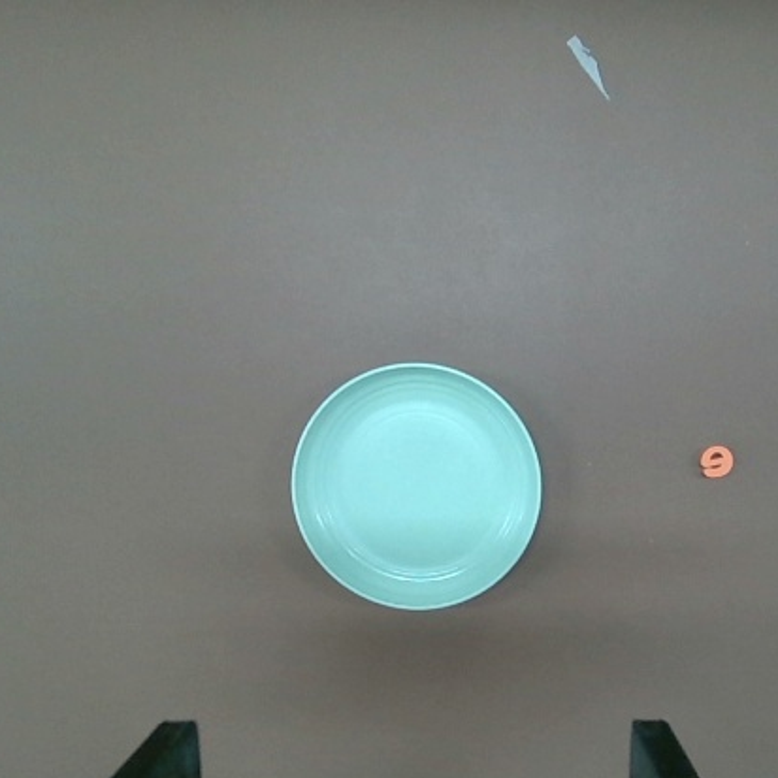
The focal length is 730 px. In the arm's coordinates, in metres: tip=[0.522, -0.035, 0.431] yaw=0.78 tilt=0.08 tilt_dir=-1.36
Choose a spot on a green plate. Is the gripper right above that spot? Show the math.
Green plate: pixel (417, 471)
Where the gripper would land: (473, 455)
Gap right in the picture ≈ -0.046 m
Gap up in the picture ≈ -0.012 m
Picture right, in the arm's axes = (cos(yaw), sin(yaw)) = (cos(0.78), sin(0.78)) = (0.711, 0.703)
Picture up, in the arm's axes = (-sin(yaw), cos(yaw)) = (-0.703, 0.711)
Move = gap right × picture right + gap up × picture up = -0.046 × (0.711, 0.703) + (-0.012) × (-0.703, 0.711) = (-0.024, -0.041) m
New position = tip + move = (0.522, -0.035) + (-0.024, -0.041) = (0.498, -0.076) m
Length of the move = √((-0.024)² + (-0.041)²) = 0.048 m
Lined up (within 0.02 m)? 0.048 ≥ 0.02, so no
